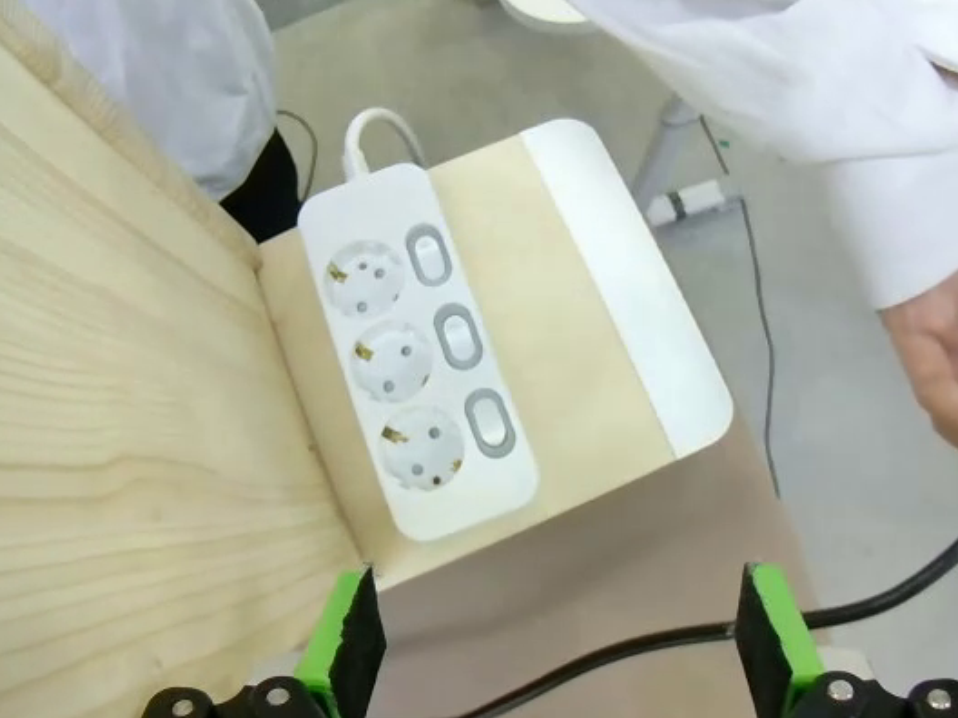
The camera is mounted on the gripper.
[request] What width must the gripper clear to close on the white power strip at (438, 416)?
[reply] 6.8 centimetres wide.
